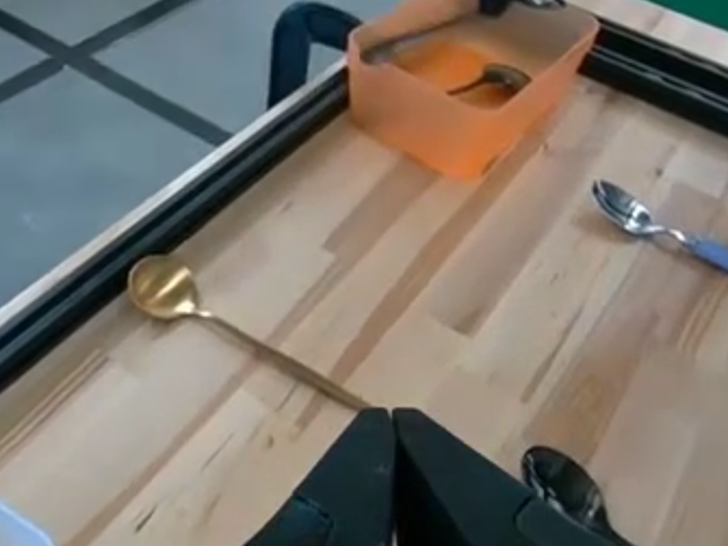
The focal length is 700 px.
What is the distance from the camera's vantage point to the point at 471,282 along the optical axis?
1.497ft

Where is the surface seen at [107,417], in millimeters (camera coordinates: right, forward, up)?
(-134, 354, -75)

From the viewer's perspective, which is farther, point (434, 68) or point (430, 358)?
point (434, 68)

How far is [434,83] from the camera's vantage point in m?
0.602

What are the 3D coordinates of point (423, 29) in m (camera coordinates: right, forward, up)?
(0.048, 0.591, 0.199)

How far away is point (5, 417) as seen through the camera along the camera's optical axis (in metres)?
0.346

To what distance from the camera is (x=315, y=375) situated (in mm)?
389

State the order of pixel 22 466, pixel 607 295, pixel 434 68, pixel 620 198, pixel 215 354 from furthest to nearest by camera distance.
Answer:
1. pixel 434 68
2. pixel 620 198
3. pixel 607 295
4. pixel 215 354
5. pixel 22 466

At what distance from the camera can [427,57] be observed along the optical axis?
61.3 centimetres

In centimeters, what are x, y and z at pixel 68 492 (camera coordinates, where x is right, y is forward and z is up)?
(-14.3, 32.4, -10.6)

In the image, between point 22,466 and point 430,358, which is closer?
point 22,466

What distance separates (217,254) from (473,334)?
166mm

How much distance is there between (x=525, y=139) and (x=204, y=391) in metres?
0.335

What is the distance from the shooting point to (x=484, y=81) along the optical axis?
1.988 feet

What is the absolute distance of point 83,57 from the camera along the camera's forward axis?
2.098 meters

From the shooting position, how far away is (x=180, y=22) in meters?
2.303

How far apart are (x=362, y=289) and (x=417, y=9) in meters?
0.258

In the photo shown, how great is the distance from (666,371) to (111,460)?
12.70 inches

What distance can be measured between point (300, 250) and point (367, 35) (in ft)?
0.576

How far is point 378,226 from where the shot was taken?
1.576 ft

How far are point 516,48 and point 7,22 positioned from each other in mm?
2062

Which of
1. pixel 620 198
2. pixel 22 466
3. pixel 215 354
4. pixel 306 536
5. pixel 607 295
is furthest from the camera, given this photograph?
pixel 620 198

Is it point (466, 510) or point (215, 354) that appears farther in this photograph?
point (215, 354)
